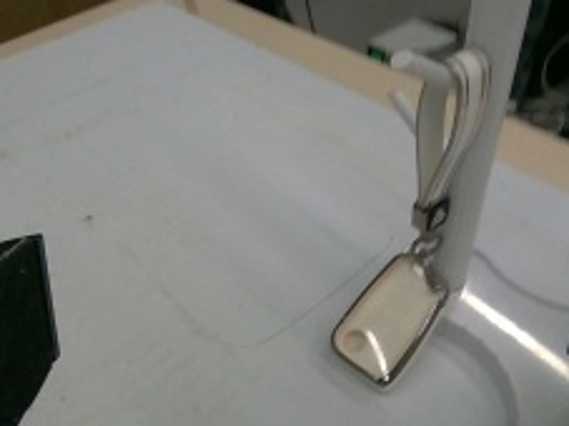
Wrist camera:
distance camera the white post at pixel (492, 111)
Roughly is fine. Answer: 226 millimeters.
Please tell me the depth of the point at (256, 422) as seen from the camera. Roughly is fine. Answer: 263 millimeters.
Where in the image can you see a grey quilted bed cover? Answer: No grey quilted bed cover visible.
